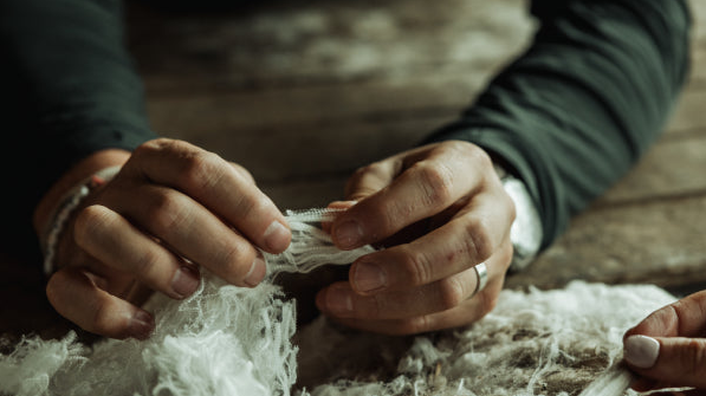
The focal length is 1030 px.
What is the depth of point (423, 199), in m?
0.464
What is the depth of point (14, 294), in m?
0.560
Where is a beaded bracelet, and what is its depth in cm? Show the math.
Position in the image: (66, 213)
Edge pixels: (43, 270), (108, 167)
Size in pixels = √((108 − 43)² + (270 − 167)²) = 122 px
Actual size ≈ 6.3 cm
Depth = focal length × actual size ÷ size in pixels = 1030 × 6.3 ÷ 122 = 53.2 cm
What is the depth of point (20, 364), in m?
0.444
